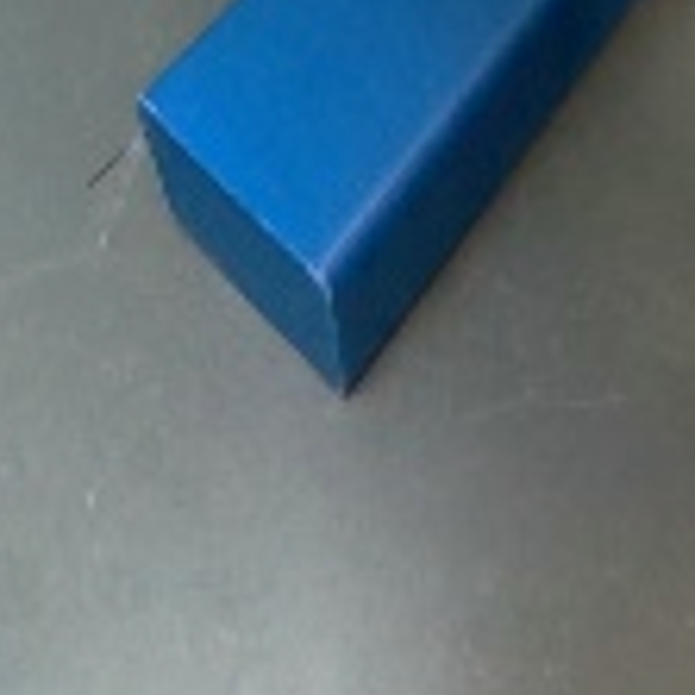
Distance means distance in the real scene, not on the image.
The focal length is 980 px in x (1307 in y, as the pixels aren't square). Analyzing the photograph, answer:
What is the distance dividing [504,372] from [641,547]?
2.4 centimetres

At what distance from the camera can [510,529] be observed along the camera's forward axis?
0.387ft

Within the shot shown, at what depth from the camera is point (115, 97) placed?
0.147 metres

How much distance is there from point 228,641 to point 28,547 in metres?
0.026

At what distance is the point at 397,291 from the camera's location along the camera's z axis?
12.3 centimetres

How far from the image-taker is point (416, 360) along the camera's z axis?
12.7cm

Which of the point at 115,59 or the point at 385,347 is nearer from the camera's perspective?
the point at 385,347

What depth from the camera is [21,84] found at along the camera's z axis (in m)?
0.150

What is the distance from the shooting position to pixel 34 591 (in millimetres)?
122

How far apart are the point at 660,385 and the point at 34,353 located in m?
0.080

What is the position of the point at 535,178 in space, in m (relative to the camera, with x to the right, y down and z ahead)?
(0.026, -0.018, 0.135)

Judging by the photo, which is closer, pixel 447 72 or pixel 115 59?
pixel 447 72

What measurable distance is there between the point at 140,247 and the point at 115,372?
14 millimetres

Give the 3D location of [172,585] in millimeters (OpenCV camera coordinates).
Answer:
(-19, 20, 120)

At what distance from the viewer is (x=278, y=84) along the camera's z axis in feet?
0.389

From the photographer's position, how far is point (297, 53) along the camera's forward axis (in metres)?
0.120

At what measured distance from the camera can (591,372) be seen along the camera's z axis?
0.124 meters

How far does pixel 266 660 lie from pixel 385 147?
0.148 ft

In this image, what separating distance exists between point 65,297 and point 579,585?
0.072 metres

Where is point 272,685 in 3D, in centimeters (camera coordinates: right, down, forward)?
(-0.8, 2.7, 11.5)

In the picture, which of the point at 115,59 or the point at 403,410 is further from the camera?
the point at 115,59
